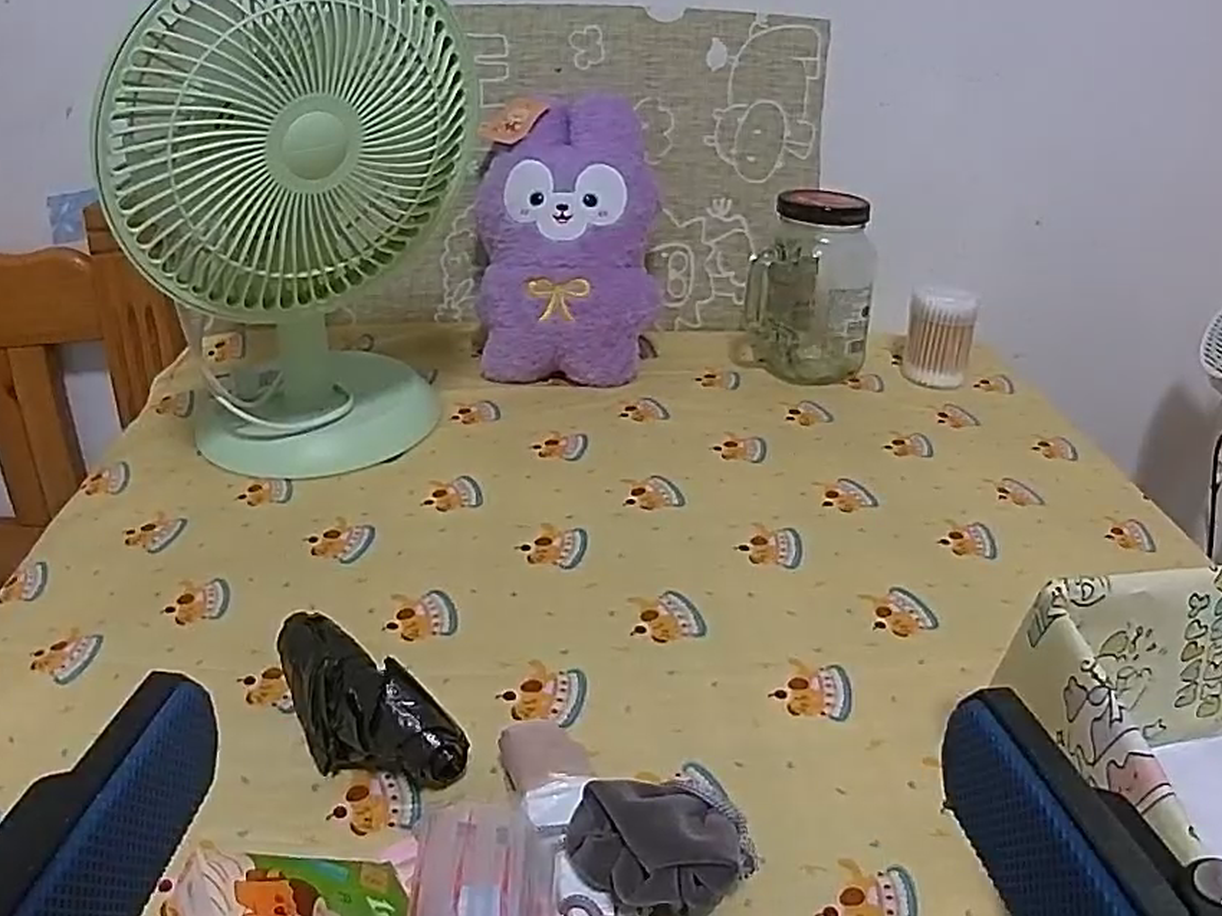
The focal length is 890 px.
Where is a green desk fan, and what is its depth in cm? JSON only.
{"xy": [281, 121], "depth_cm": 40.3}
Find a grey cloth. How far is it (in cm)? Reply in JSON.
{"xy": [664, 847], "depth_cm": 24.2}
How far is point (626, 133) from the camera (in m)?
0.661
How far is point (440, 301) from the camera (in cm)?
75.3
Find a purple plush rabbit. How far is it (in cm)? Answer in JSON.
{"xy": [568, 204], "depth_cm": 63.7}
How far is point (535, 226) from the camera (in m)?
0.637
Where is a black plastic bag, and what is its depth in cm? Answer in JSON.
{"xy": [361, 712], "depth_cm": 29.9}
